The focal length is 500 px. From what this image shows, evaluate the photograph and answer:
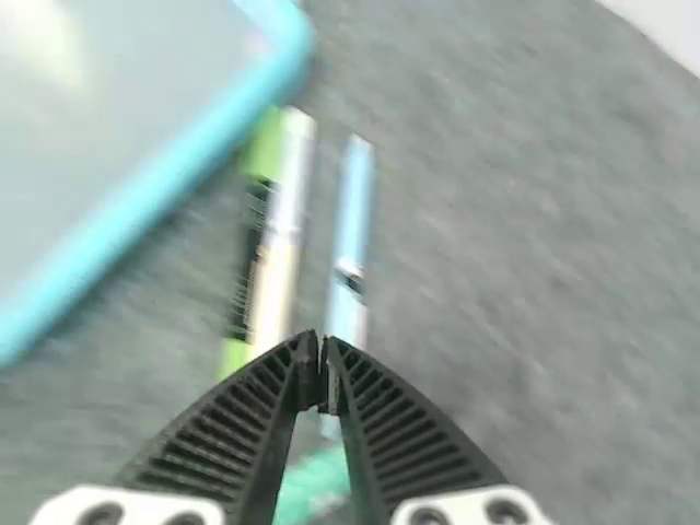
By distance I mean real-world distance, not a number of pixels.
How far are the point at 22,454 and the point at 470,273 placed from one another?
0.205m

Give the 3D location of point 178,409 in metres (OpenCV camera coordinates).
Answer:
(-0.066, 0.061, 0.199)

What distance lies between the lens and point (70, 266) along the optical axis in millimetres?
199

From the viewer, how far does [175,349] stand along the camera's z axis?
0.205 m

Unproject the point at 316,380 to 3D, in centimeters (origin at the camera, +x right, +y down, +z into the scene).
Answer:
(-0.7, 3.1, 12.6)

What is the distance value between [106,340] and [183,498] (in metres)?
0.144

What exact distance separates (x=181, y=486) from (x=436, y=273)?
0.184 m

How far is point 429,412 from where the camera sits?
98mm

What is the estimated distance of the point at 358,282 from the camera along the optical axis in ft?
0.767

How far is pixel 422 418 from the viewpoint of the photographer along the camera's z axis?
0.329 feet

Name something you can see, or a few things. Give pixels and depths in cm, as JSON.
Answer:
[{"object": "pens", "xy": [287, 219], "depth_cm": 22.9}]

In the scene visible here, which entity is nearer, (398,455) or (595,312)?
(398,455)

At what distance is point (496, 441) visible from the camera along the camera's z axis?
0.751 feet

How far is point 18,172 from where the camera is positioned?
20.8cm

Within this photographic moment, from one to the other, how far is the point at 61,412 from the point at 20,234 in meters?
0.073

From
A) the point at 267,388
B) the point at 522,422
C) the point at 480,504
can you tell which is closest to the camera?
the point at 480,504

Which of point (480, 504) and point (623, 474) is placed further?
point (623, 474)

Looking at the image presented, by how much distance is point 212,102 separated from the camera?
0.238m
